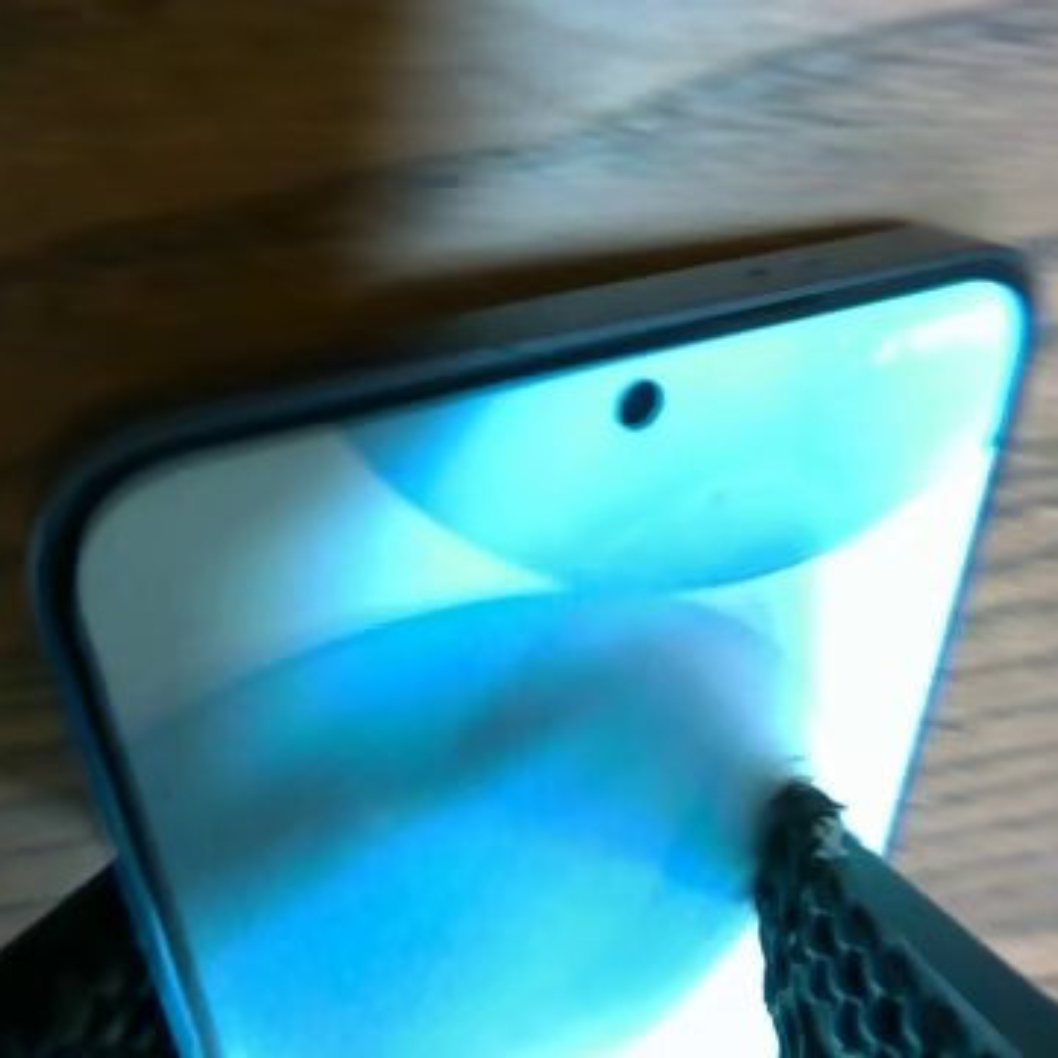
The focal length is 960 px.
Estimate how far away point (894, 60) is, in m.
0.071
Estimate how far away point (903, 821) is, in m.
0.117
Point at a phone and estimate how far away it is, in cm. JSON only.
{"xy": [489, 598], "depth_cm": 7.3}
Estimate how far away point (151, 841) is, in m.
0.077
